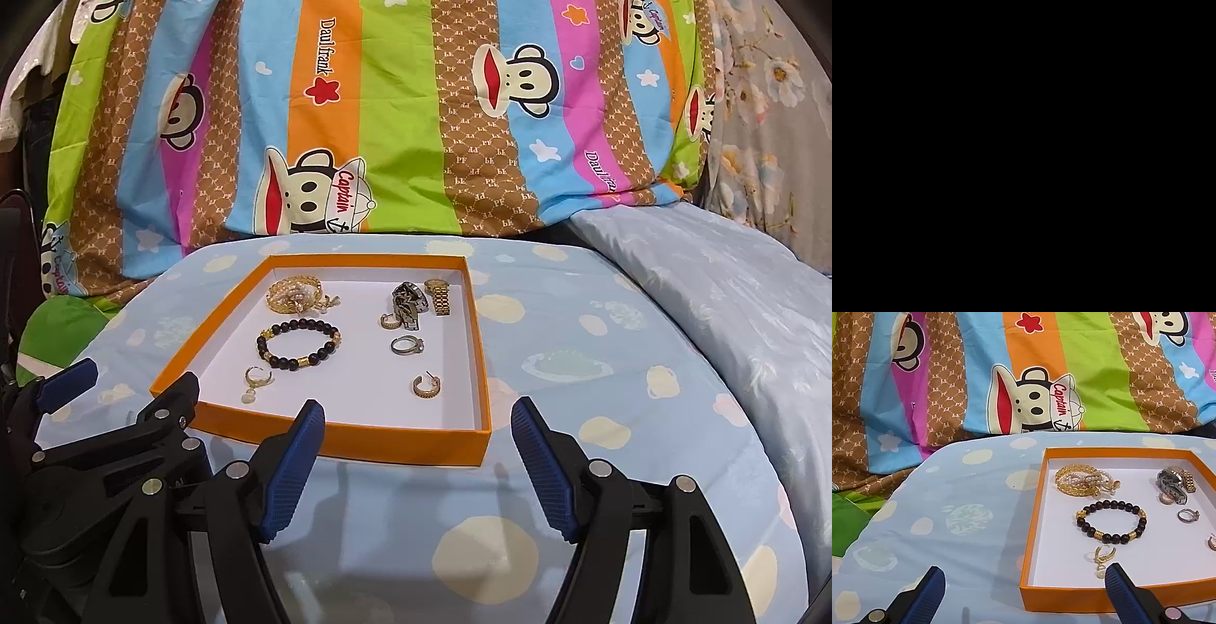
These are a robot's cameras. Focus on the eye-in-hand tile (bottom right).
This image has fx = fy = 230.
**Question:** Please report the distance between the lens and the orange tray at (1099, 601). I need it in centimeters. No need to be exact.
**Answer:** 12 centimeters

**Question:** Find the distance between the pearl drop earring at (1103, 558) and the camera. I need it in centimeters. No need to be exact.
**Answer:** 17 centimeters

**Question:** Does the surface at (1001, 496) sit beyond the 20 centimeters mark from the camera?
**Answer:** yes

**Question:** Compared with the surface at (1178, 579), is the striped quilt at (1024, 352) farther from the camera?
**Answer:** yes

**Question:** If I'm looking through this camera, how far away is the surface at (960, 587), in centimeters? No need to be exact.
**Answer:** 17 centimeters

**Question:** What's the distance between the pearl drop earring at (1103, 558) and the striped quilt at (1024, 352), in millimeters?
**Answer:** 482 millimeters

